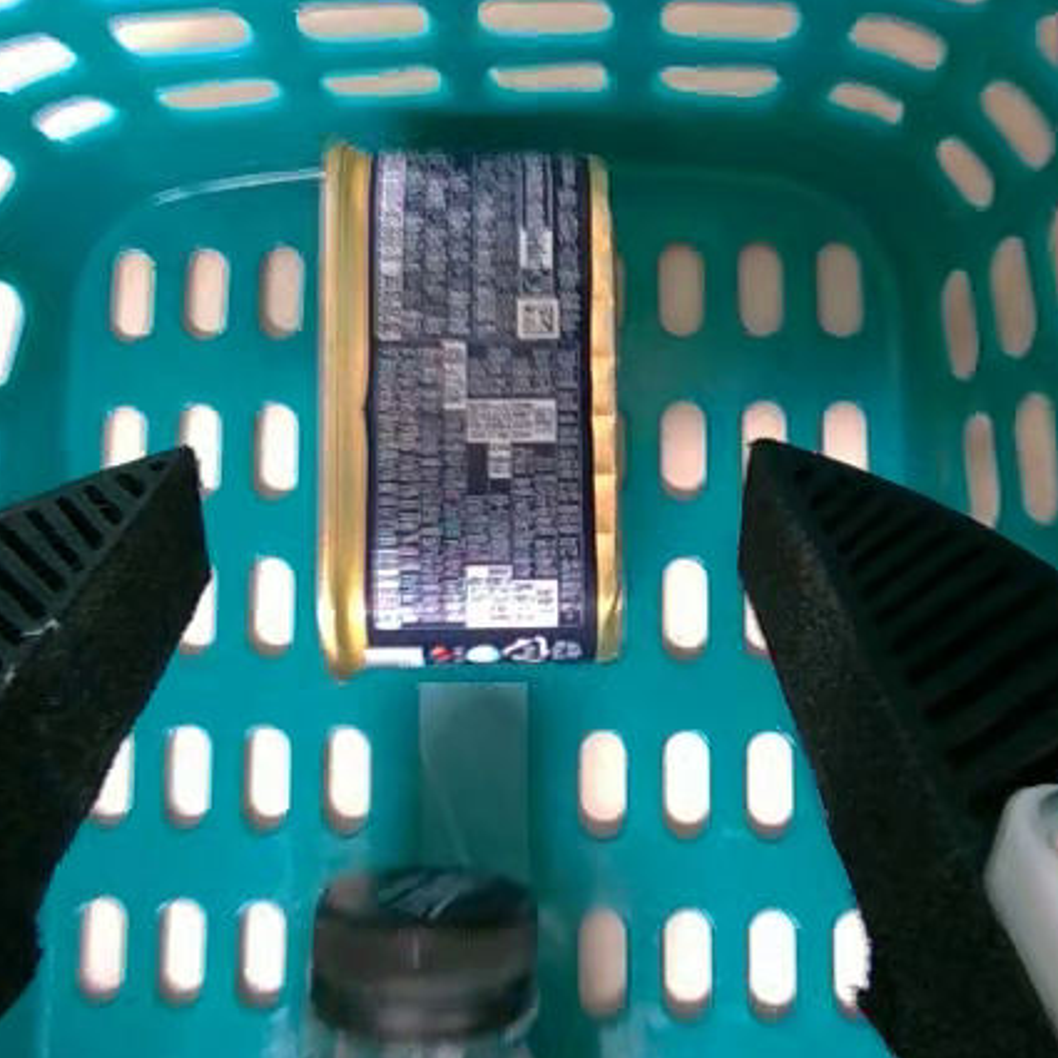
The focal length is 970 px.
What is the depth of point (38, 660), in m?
0.092
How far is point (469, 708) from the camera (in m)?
0.214
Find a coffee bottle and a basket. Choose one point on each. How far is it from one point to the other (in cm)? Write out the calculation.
Coffee bottle: pixel (426, 957), depth ≈ 16.1 cm
Basket: pixel (735, 725), depth ≈ 21.3 cm
Gap across the image ≈ 6.7 cm
Depth gap = 21.3 − 16.1 = 5.2 cm
Straight-line distance = √(gap across the image² + depth gap²) = √(6.7² + 5.2²) = 8.5 cm
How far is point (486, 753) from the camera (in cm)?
21.3
